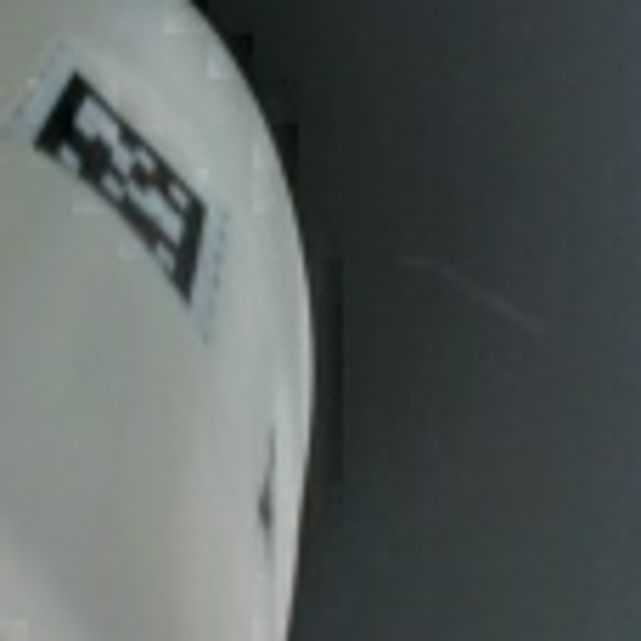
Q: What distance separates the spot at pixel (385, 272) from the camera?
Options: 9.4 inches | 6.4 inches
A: 6.4 inches
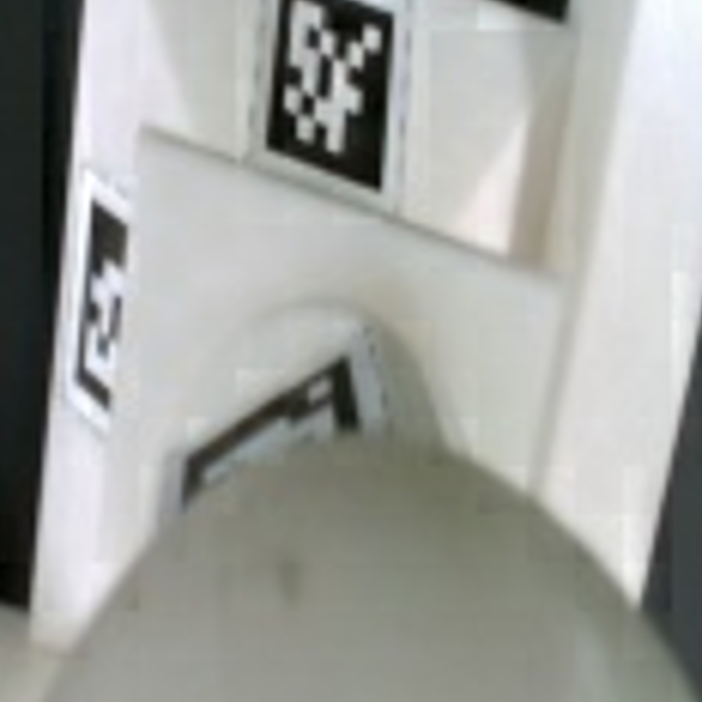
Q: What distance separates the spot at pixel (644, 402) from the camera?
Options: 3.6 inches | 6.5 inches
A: 6.5 inches
